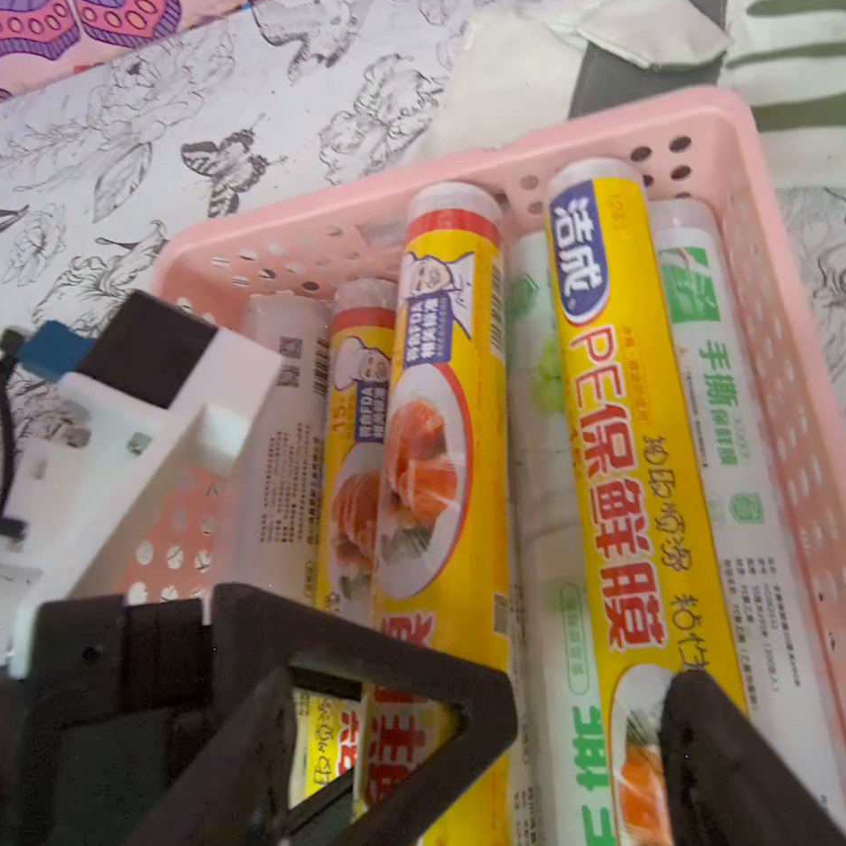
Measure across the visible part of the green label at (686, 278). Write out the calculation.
Actual size ≈ 2.9 cm
Edges: (680, 247), (695, 321)
Size in pixels = √((695 - 680)² + (321 - 247)²) = 76 px
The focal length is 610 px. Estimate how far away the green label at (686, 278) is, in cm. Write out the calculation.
Depth = focal length · actual size / size in pixels = 610 · 2.9 / 76 = 23.3 cm
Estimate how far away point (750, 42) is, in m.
0.314
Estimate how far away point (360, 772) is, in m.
0.148
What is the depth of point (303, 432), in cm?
27.1
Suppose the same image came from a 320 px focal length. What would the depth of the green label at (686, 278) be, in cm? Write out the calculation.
Depth = focal length · actual size / size in pixels = 320 · 2.9 / 76 = 12.2 cm
